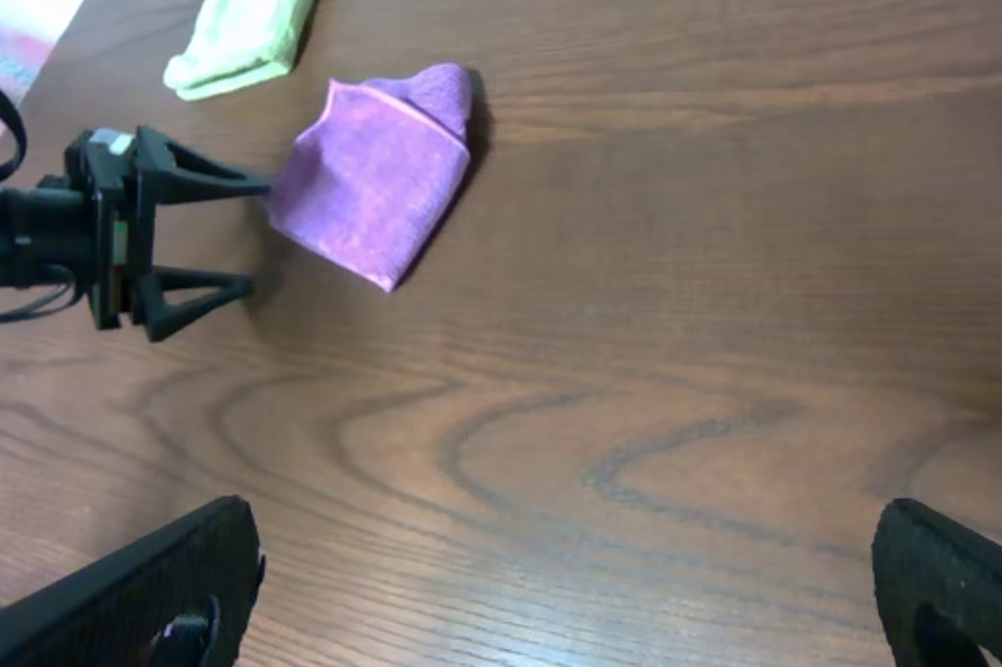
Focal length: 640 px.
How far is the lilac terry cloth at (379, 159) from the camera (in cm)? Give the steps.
Actual span ~ 16.2 cm
Edge pixels: (327, 258), (427, 69)
Span in pixels = sqrt((427 - 327)**2 + (258 - 69)**2) = 214 px
Depth = focal length * actual span / span in pixels = 640 * 16.2 / 214 = 48.4 cm
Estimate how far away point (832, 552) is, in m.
0.282
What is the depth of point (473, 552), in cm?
34.7
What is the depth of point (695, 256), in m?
0.367
